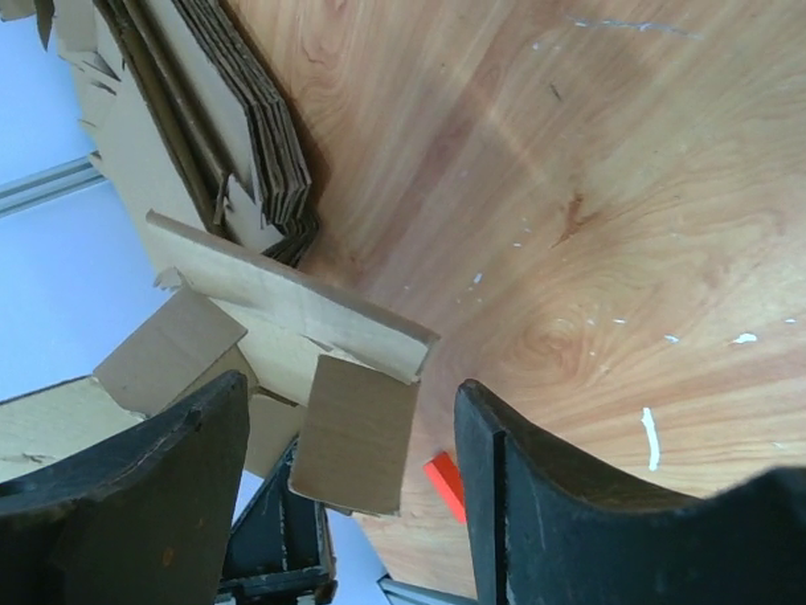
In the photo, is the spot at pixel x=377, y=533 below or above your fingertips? below
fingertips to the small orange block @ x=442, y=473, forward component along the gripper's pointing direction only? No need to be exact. around 91 mm
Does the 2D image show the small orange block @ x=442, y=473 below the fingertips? yes
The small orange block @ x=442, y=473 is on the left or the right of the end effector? right
